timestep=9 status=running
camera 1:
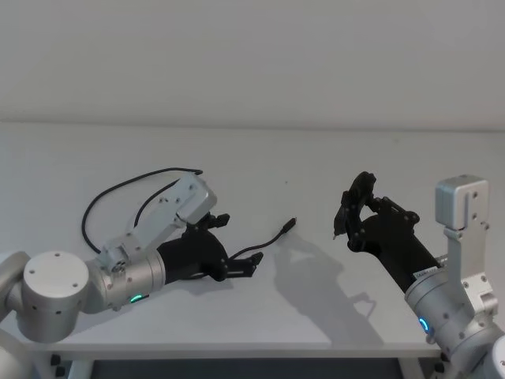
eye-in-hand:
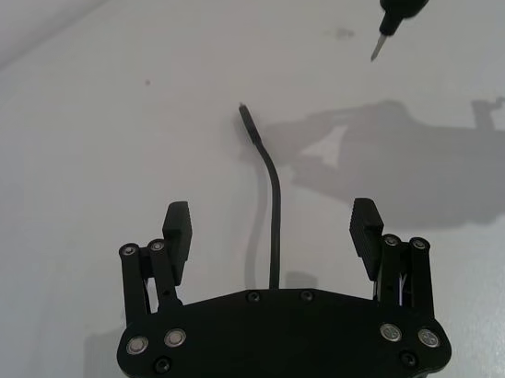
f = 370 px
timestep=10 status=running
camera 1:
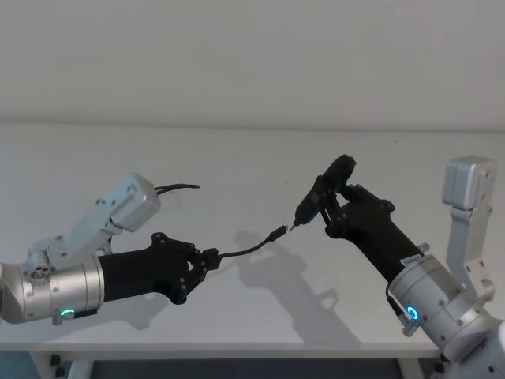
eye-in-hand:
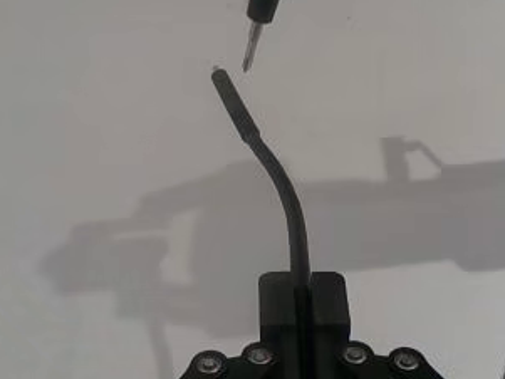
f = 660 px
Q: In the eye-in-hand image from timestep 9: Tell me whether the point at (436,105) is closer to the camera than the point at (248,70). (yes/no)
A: yes
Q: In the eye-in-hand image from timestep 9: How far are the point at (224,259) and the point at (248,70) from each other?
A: approximately 184 mm
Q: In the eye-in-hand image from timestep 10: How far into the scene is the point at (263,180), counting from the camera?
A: approximately 329 mm
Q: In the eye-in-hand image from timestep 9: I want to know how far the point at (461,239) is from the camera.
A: approximately 195 mm
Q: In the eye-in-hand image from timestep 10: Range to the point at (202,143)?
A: approximately 353 mm
